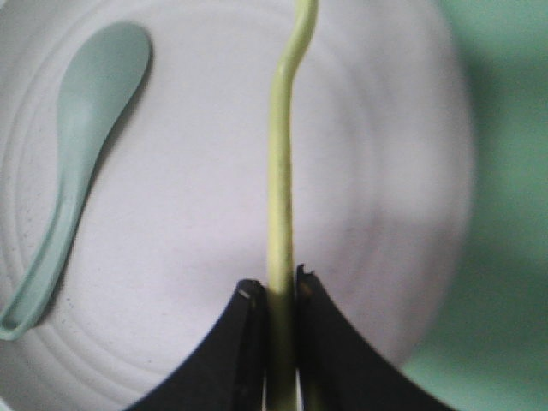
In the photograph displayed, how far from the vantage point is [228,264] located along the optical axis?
18.5 centimetres

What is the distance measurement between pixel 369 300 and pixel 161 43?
146mm

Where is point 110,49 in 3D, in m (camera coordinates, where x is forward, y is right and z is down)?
(0.186, -0.071, -0.064)

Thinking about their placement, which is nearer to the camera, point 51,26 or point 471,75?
point 471,75

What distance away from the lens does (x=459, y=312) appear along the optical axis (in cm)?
16.3

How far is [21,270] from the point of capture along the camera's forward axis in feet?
0.677

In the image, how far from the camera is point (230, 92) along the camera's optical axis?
0.187 m

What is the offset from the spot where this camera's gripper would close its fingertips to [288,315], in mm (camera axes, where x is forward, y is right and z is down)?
(-10, 1, -2)

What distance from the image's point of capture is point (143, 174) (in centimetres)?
19.5

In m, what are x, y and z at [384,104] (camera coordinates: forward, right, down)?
(0.173, 0.046, -0.037)

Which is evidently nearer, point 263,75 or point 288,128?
point 288,128

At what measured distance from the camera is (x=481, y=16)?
0.166 m

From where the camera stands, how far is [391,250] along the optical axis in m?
0.170

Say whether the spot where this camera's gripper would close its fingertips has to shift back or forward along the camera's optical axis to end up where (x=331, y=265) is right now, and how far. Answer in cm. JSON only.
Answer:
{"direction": "forward", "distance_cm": 5.9}

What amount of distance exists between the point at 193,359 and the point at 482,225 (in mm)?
130

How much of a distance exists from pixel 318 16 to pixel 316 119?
0.144 feet

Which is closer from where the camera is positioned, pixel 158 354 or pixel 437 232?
pixel 437 232

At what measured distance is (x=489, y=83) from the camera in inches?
6.49

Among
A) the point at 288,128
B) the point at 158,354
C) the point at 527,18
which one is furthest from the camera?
the point at 158,354

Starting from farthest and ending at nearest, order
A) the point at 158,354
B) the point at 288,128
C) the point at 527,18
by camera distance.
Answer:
1. the point at 158,354
2. the point at 527,18
3. the point at 288,128

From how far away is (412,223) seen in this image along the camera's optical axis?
16.9 cm

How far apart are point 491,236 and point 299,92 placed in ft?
0.313

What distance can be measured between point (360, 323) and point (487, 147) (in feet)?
0.278

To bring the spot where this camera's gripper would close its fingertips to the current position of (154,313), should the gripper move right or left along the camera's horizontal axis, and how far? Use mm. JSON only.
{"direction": "left", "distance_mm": 56}

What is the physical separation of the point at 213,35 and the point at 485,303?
0.157m

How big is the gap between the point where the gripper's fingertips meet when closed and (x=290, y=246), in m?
0.018

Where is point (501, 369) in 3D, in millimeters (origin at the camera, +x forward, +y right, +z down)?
(158, 86, 65)
